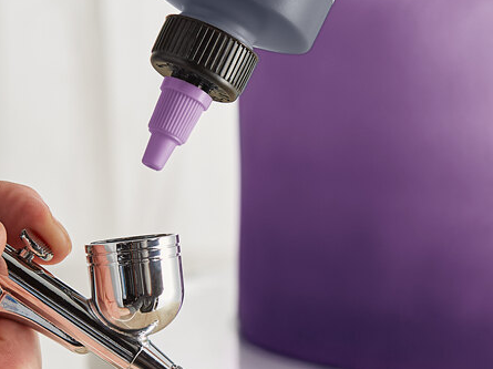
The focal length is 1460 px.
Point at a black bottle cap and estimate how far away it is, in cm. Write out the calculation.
Location: (203, 57)
Edge pixels: (158, 36), (248, 79)
Apparent size = sqrt((248 - 158)^2 + (79 - 36)^2) = 100 px
Actual size ≈ 2.5 cm
Depth = focal length * actual size / apparent size = 1460 * 2.5 / 100 = 36.5 cm
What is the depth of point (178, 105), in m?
0.374
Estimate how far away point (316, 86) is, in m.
0.524
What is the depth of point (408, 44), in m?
0.503
